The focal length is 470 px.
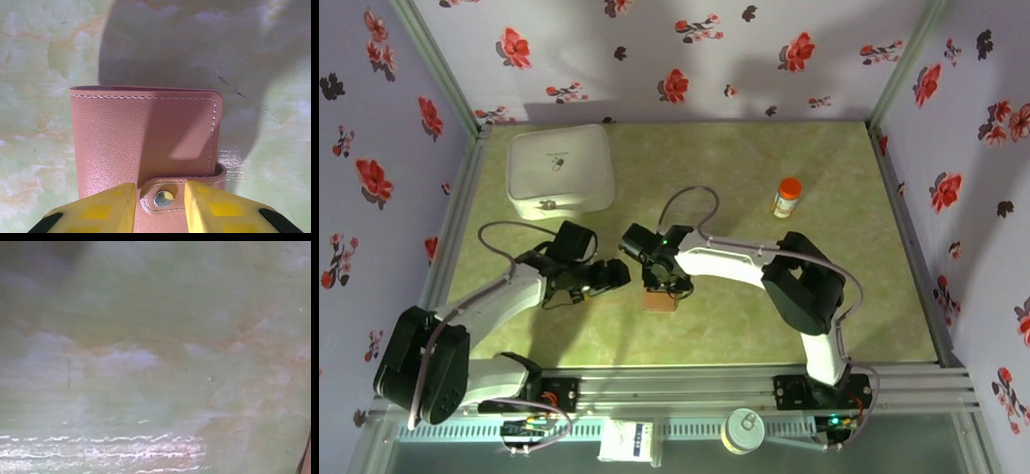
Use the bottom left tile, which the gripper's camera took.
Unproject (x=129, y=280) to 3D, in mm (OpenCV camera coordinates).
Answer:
(-7, -20, 121)

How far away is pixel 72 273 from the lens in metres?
0.12

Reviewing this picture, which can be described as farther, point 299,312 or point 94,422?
point 299,312

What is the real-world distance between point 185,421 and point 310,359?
1.92 inches

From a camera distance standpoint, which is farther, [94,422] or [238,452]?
[238,452]

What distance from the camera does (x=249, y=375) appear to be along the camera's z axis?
5.76 inches

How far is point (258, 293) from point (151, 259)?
37mm

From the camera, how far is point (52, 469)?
0.13 m

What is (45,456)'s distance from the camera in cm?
12.4

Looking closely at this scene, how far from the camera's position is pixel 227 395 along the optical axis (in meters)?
0.14

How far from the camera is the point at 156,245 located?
12.2 centimetres

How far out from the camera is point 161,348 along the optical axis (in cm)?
13.1

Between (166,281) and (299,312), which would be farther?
(299,312)

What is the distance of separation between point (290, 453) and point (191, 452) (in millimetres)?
41

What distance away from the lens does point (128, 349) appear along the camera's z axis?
12.6cm

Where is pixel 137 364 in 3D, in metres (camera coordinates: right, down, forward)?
(-0.005, 0.002, 0.129)

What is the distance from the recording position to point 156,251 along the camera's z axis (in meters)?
0.12

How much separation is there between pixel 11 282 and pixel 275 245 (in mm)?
76

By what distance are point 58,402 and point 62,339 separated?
0.054ft

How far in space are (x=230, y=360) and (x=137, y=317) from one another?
34mm

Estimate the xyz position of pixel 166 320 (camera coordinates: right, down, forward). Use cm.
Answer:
(0.3, -1.0, 12.9)
